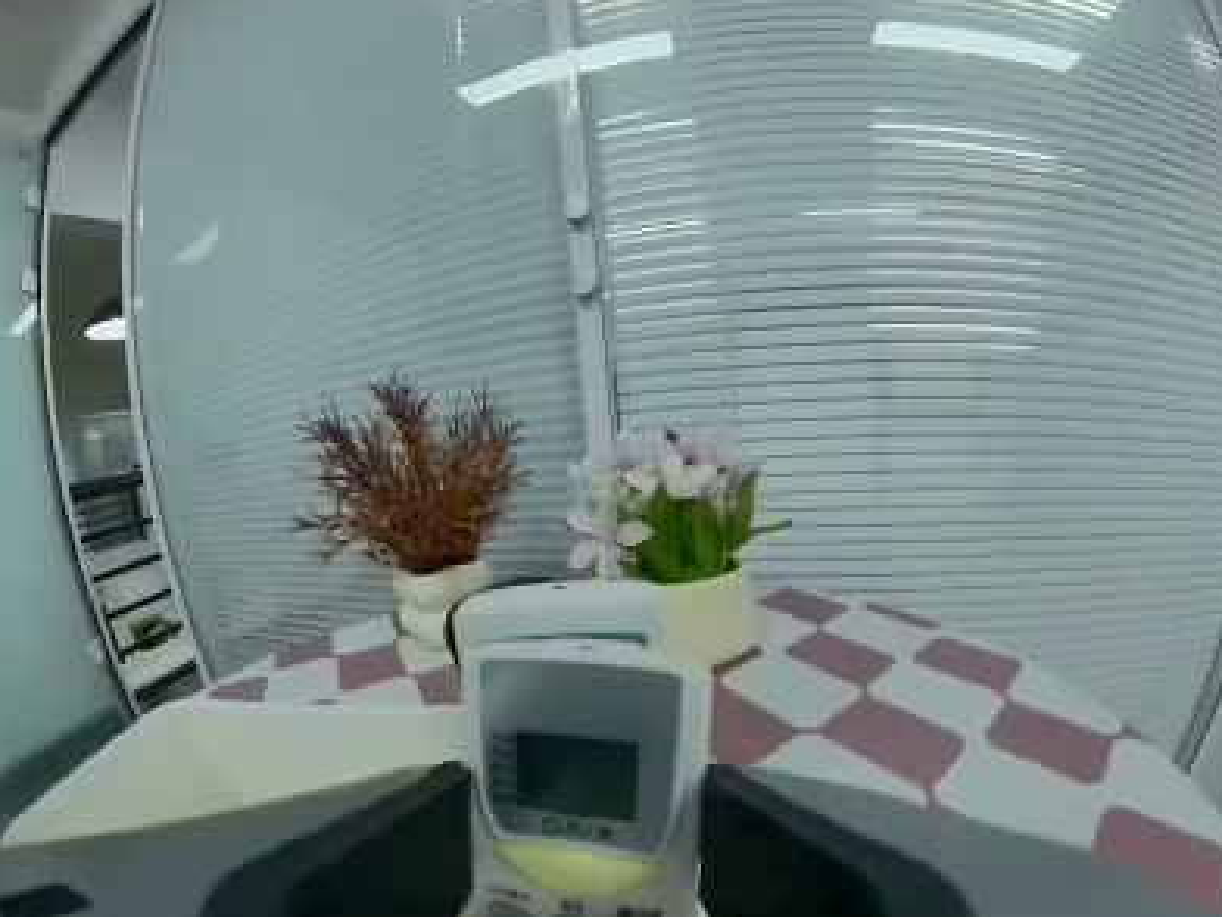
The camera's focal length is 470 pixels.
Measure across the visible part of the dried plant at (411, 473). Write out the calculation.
Actual span ~ 20.0 cm
Edges: (315, 464), (520, 485)
Span in pixels = sqrt((520 - 315)**2 + (485 - 464)**2) = 206 px
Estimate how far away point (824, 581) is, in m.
0.56
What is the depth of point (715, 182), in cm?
47.4
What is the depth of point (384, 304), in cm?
61.9
